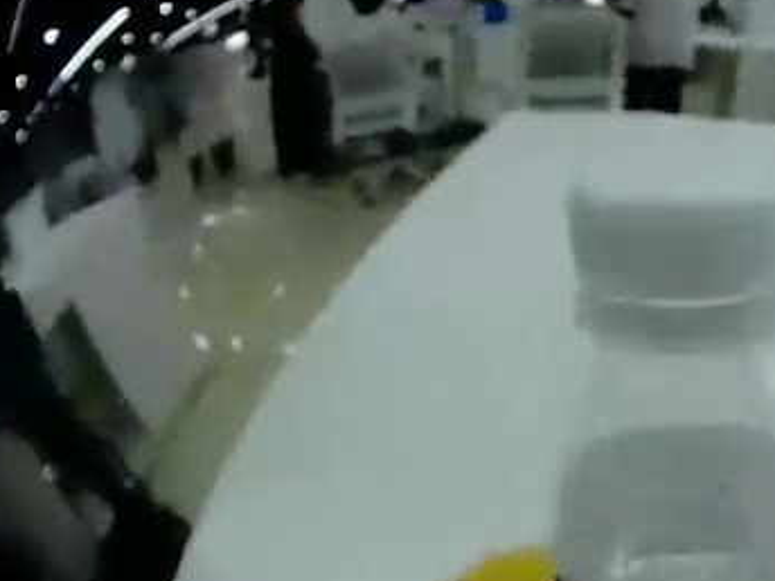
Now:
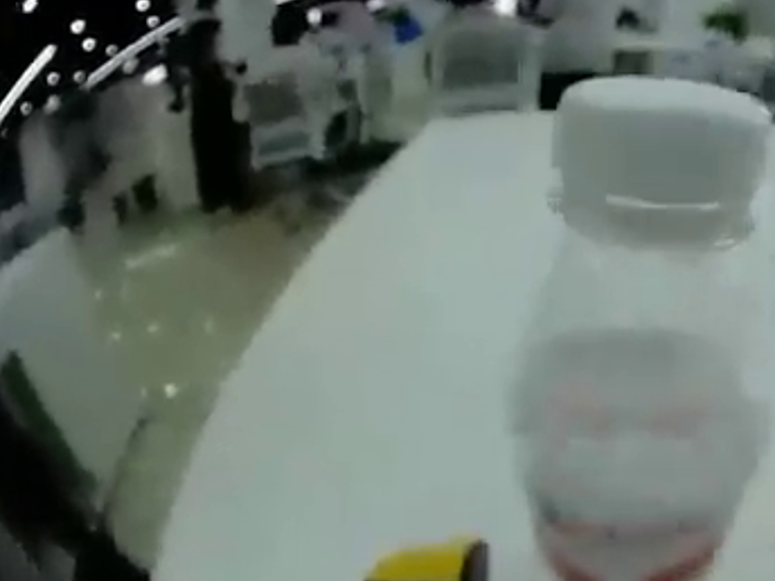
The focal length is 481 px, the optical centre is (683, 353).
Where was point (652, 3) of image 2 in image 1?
[742, 0]
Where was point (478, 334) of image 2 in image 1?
[525, 364]
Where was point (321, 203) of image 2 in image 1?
[400, 179]
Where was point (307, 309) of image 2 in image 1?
[356, 314]
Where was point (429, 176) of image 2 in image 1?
[496, 176]
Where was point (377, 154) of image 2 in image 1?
[461, 135]
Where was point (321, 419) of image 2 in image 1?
[357, 438]
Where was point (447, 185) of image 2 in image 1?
[514, 188]
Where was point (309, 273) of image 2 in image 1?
[363, 274]
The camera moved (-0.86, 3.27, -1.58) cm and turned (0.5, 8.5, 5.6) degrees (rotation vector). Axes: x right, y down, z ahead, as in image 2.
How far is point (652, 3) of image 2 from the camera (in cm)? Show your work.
In image 1: (742, 0)
Lens distortion: too large to triangulate
Estimated depth ≈ 368.4 cm
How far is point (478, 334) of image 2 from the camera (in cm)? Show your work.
In image 1: (525, 364)
Lens distortion: too large to triangulate
Estimated depth ≈ 28.8 cm
